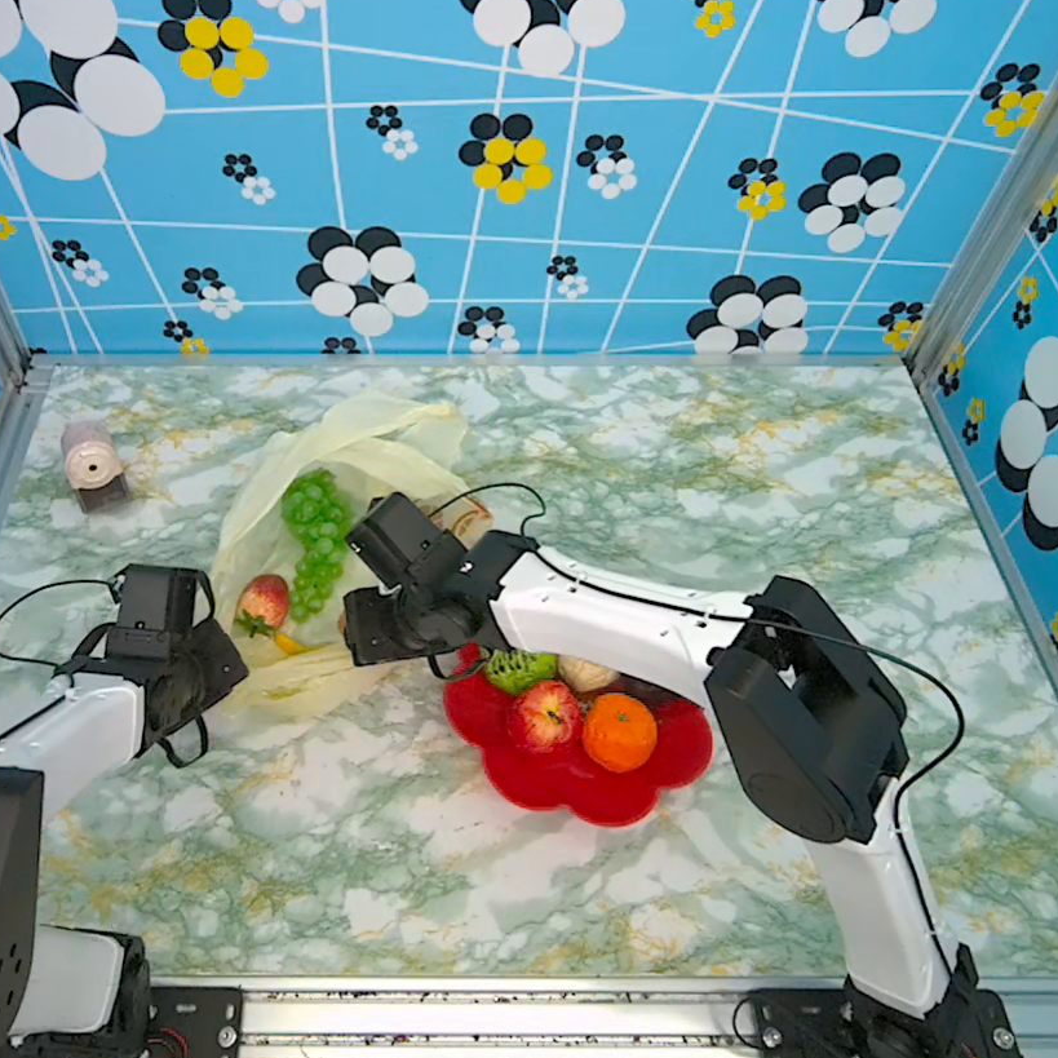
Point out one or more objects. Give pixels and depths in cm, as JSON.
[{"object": "small pink roll object", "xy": [91, 455], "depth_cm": 102.2}]
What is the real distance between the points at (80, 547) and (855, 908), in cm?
80.8
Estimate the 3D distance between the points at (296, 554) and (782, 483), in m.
0.565
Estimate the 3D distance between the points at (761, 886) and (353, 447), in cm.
54.1
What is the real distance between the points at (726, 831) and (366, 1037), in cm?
35.8
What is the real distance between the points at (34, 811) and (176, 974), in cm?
40.9
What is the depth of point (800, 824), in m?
0.551
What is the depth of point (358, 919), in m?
0.813
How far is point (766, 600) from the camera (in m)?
0.555
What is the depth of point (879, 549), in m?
1.047
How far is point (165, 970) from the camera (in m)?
0.788
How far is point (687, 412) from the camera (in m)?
1.178
